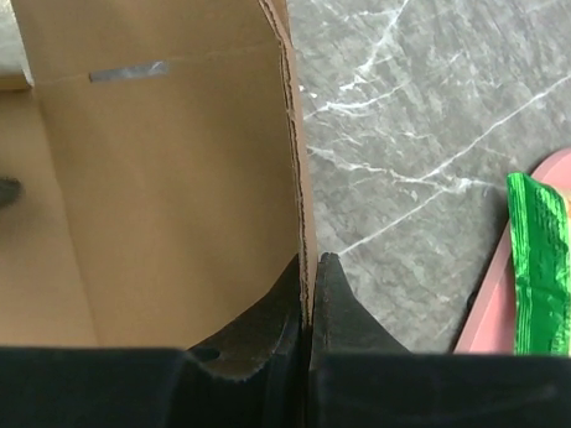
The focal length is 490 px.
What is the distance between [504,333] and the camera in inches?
16.72

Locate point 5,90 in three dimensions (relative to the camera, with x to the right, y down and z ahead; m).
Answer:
(-0.138, -0.061, 0.253)

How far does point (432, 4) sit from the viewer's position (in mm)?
359

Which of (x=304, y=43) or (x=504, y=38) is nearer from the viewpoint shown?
(x=304, y=43)

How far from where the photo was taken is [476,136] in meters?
0.406

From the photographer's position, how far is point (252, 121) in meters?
0.165

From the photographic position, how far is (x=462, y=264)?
16.85 inches

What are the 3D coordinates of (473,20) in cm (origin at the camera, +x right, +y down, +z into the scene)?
(15.3, -15.8, 37.9)

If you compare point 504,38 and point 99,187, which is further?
point 504,38

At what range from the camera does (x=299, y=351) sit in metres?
0.078

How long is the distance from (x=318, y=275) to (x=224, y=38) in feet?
0.294

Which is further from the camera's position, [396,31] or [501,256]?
[501,256]

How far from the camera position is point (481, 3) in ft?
1.247

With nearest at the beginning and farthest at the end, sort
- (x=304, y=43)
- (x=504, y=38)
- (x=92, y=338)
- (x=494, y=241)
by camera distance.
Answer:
(x=92, y=338), (x=304, y=43), (x=504, y=38), (x=494, y=241)

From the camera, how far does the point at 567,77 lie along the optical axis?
445 mm

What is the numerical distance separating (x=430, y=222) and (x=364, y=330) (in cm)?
33.3

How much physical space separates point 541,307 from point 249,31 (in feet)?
1.115

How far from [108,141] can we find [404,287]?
0.267 meters

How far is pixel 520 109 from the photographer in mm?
424

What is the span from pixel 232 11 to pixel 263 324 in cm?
11.0

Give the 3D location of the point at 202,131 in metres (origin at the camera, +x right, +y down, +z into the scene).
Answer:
(-0.031, -0.031, 0.184)

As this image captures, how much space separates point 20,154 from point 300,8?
0.186 m

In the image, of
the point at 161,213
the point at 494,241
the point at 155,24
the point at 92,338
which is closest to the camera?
the point at 155,24
